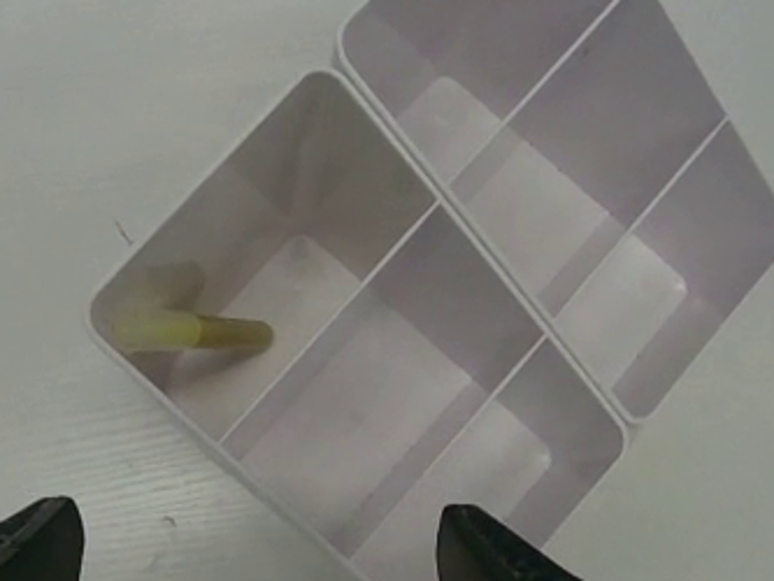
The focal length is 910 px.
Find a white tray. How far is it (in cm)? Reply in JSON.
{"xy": [445, 214], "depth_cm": 26.0}
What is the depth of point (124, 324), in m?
0.25
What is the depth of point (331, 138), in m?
0.27
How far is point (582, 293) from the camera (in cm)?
37.1
